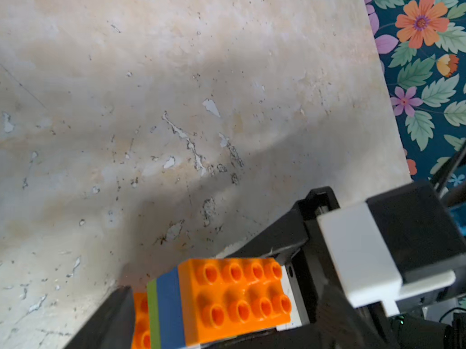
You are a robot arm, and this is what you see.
lateral offset of the block at (x=165, y=307) from the gripper fingers? Left 2.7 cm.
Measure how far the block at (x=165, y=307) sits above or below the gripper's centerline in the wrist view. Down 3.1 cm.
Gripper aimed at the orange brick at (x=234, y=300), within 1.5 cm? Nope.
